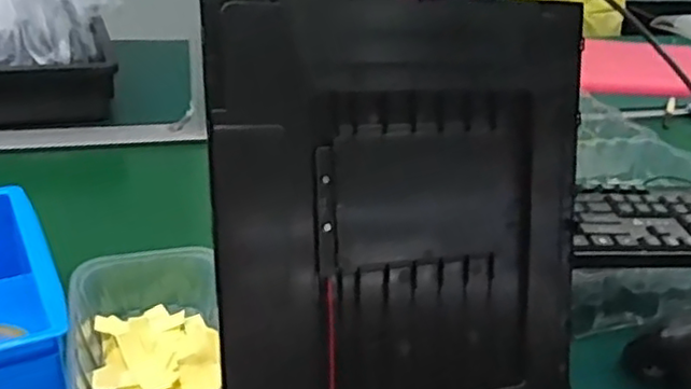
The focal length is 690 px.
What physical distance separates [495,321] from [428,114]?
0.146 m

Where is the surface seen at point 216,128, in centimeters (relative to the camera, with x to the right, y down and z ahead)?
(-6.8, -3.5, 37.6)

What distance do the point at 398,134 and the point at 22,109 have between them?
66.8cm

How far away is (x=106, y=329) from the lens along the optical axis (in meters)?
0.540

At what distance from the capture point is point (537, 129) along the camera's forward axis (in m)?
0.449

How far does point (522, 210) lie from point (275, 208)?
168 millimetres

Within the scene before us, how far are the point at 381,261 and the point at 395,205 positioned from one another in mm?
35

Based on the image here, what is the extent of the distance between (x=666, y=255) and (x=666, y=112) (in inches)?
24.53

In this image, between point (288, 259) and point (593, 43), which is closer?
point (288, 259)

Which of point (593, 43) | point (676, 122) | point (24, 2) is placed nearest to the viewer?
point (24, 2)

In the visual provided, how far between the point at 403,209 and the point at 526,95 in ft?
0.363

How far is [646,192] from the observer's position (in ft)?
2.169

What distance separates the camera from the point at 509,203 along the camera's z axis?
449mm

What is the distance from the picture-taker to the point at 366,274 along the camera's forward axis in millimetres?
420

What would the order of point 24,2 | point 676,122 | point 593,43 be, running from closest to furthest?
point 24,2 → point 676,122 → point 593,43

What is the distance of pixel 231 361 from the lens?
401mm

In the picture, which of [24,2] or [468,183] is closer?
[468,183]

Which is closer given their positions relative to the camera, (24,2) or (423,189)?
(423,189)

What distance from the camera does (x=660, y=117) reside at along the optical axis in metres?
1.112

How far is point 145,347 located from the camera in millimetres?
512

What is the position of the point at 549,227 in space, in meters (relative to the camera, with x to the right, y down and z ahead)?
(0.139, 0.023, 0.465)

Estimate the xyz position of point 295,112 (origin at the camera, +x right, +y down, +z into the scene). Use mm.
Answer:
(-27, -45, 389)

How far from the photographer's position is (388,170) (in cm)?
41.9
